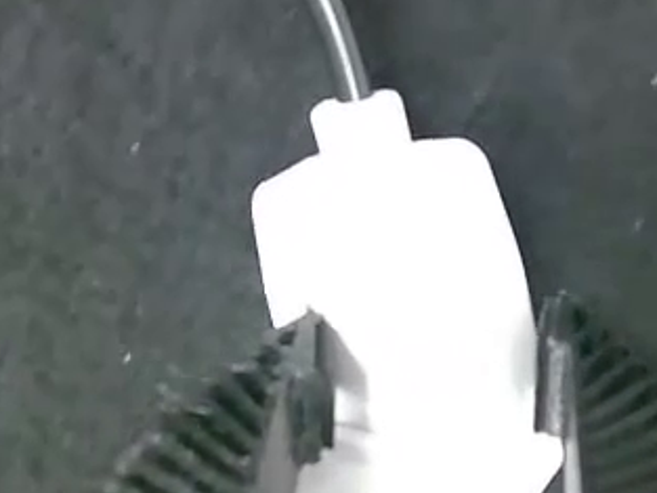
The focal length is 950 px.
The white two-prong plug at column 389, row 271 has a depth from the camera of 12.1 cm.
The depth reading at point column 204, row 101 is 12.8 cm.
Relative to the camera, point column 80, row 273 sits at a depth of 13.9 cm.
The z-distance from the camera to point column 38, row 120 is 13.0 cm.
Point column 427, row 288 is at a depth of 12.1 cm.
